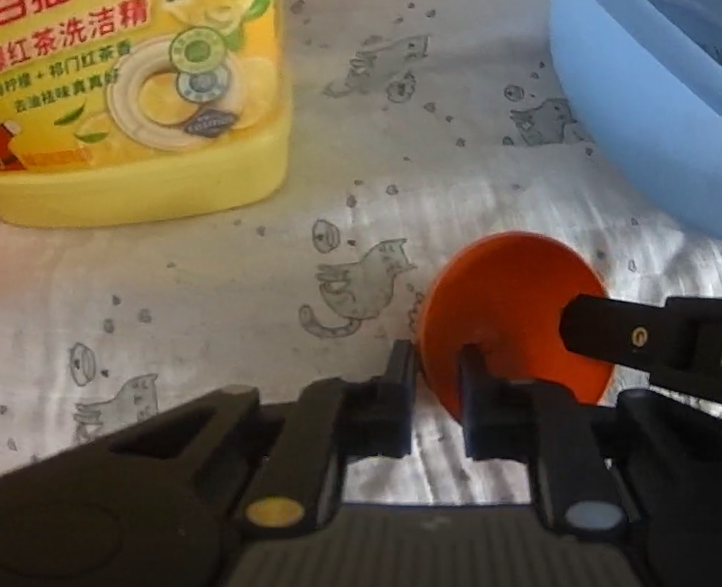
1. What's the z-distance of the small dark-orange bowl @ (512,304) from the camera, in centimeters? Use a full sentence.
The estimated depth of the small dark-orange bowl @ (512,304) from the camera is 16.3 centimeters.
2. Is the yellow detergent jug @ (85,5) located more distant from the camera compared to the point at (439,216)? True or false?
false
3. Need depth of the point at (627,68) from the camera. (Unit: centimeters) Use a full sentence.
The point at (627,68) is at a depth of 16.7 centimeters.
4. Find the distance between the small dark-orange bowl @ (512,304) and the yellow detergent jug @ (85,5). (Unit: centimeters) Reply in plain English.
Straight-line distance, the small dark-orange bowl @ (512,304) to the yellow detergent jug @ (85,5): 15.5 centimeters.
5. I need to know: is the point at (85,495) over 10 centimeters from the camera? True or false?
false
